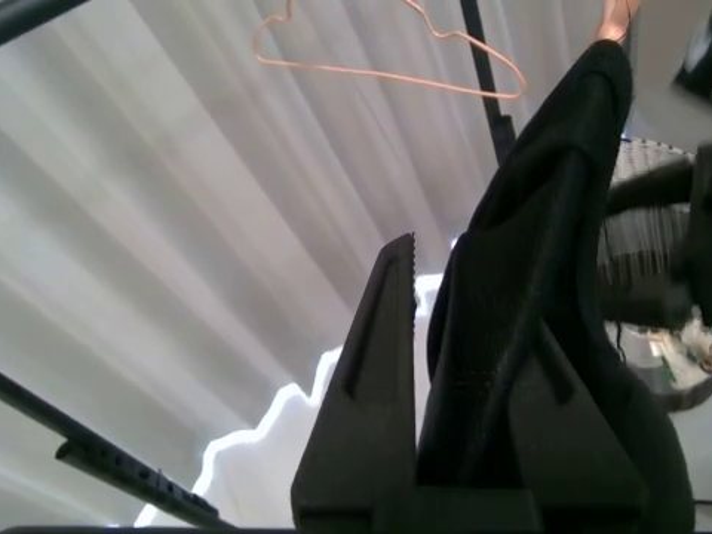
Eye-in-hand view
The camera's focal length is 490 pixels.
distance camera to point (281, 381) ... 1.47 m
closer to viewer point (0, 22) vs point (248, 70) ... point (0, 22)
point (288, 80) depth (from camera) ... 1.11 m
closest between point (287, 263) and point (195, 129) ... point (195, 129)
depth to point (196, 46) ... 0.99 m
